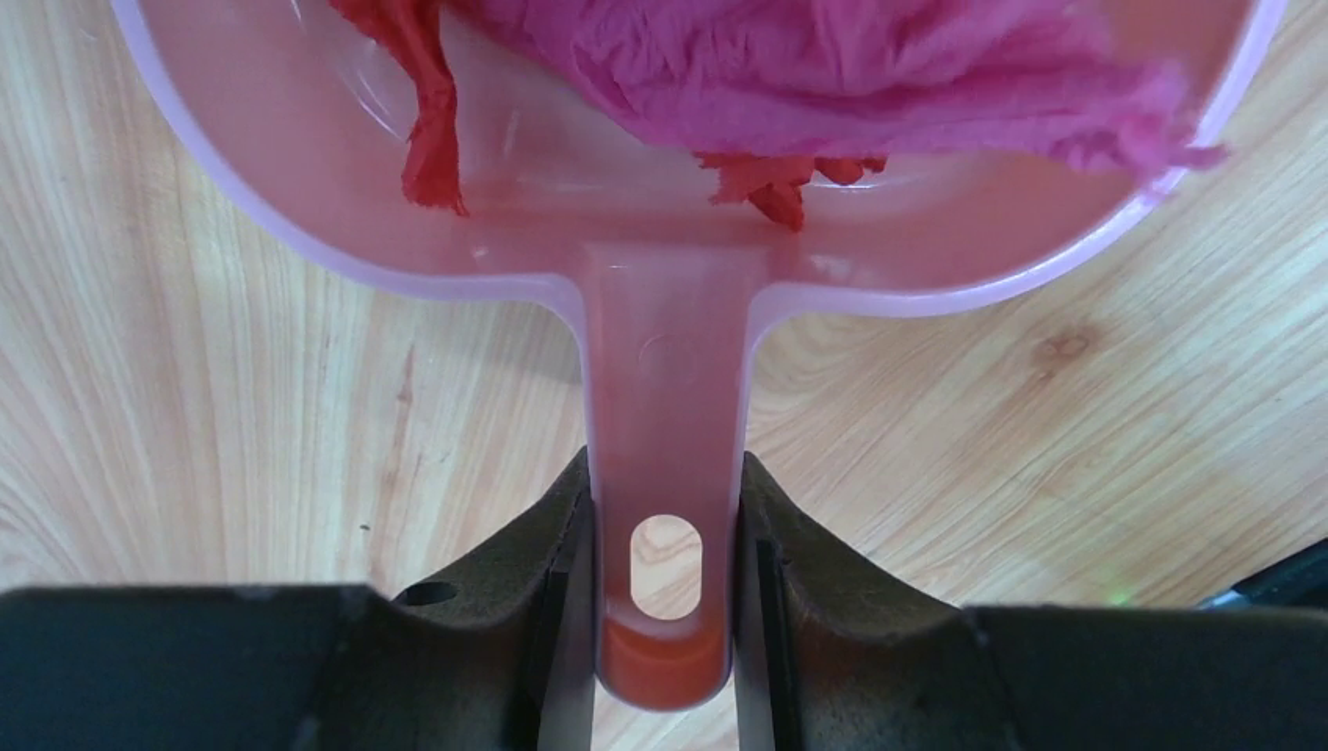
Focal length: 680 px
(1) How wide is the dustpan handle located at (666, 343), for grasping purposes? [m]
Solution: Roughly 0.024 m.
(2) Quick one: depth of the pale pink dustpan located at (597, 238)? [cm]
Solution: The depth is 10.8 cm.
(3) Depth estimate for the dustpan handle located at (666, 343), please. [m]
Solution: Somewhere near 0.105 m.
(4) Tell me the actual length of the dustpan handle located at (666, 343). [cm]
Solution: Looks like 7.6 cm.
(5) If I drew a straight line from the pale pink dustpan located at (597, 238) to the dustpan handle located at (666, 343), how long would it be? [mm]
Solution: They're about 20 mm apart.
